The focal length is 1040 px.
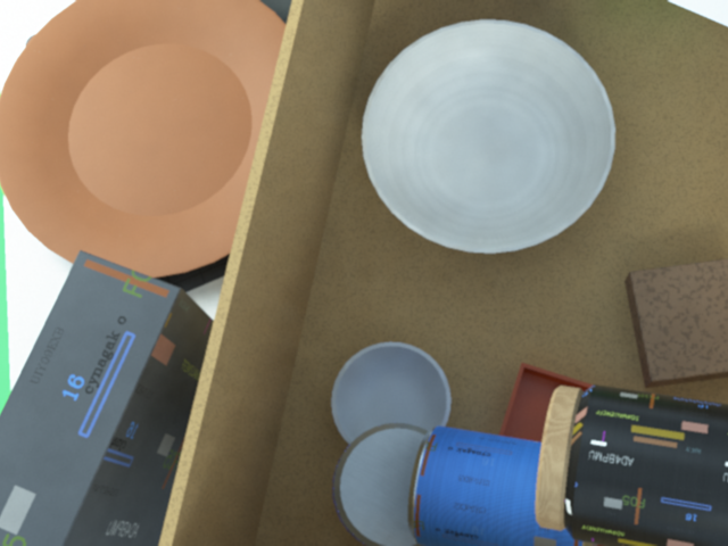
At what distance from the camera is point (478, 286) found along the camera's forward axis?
785 mm

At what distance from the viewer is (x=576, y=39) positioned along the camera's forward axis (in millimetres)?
834

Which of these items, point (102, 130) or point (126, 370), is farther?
point (102, 130)

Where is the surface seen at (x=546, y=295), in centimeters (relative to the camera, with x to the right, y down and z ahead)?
(13.8, 1.7, 77.8)

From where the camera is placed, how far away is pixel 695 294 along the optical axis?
29.13 inches

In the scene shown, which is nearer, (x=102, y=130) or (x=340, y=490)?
(x=340, y=490)

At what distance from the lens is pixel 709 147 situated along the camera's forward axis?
0.798m

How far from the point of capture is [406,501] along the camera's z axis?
682 millimetres

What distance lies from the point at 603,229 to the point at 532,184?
0.064 m

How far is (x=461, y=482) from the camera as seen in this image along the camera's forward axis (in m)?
0.610

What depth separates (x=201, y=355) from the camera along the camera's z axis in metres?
0.670

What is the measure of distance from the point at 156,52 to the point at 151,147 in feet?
0.276

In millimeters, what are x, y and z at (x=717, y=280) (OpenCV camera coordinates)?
(255, 5, 741)

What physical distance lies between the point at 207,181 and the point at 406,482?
29.6cm

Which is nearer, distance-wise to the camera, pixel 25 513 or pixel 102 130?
pixel 25 513

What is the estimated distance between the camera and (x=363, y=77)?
84.1 cm

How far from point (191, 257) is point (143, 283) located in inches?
7.87
